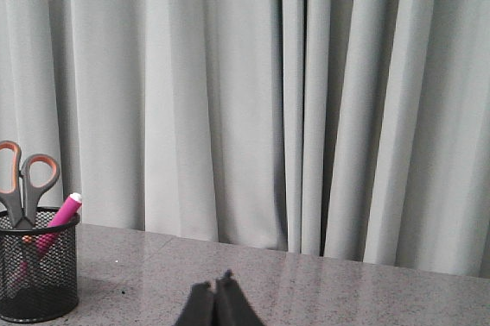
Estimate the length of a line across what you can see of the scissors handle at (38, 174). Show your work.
Actual size ≈ 6.7 cm
Endpoints: (23, 205), (48, 156)
Size in pixels = √((48 - 23)² + (205 - 156)²) = 55 px
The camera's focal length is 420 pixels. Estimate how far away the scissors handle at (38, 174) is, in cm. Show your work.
Depth = focal length · actual size / size in pixels = 420 · 6.7 / 55 = 51.2 cm
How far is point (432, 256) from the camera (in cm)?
64.0
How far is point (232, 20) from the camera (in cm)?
65.2
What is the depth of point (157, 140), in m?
0.69
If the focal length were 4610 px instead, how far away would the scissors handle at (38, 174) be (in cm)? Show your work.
Depth = focal length · actual size / size in pixels = 4610 · 6.7 / 55 = 561.6 cm
